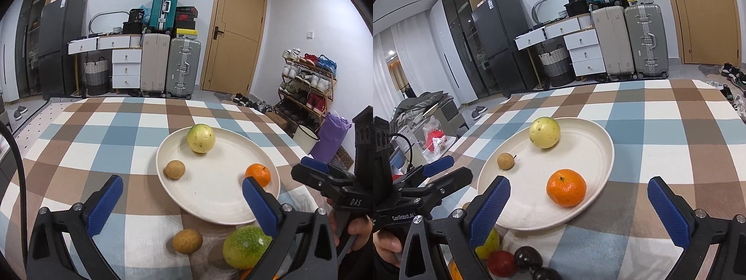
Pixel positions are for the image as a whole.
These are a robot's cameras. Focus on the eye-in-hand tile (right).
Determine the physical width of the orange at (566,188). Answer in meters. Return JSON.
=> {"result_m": 0.045}
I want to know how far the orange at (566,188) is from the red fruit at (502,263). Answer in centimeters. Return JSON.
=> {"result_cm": 11.1}
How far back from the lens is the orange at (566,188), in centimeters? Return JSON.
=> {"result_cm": 17.2}
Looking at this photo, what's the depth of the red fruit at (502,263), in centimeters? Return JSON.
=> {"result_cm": 11.6}
